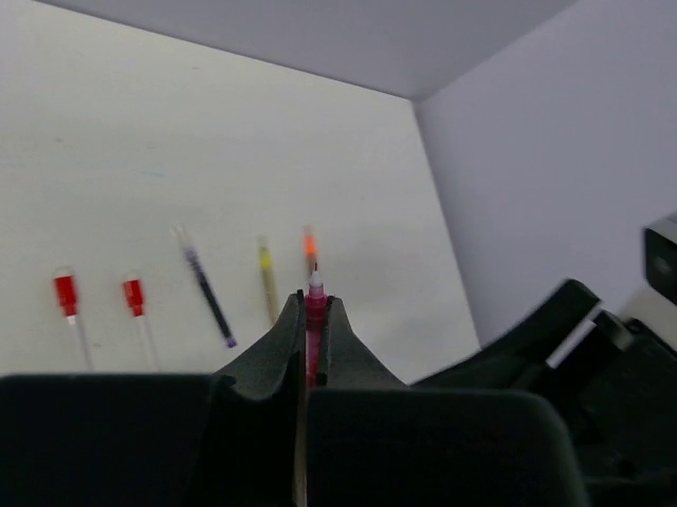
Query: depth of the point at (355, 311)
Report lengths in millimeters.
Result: 579 mm
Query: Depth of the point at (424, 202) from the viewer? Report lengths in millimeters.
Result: 759 mm
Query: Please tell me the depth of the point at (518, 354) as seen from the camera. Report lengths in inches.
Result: 9.0 in
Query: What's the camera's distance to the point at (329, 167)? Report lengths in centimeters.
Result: 61.4 cm
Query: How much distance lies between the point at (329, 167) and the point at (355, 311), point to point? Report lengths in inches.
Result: 8.5 in
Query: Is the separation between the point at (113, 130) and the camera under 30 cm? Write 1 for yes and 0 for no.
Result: 0
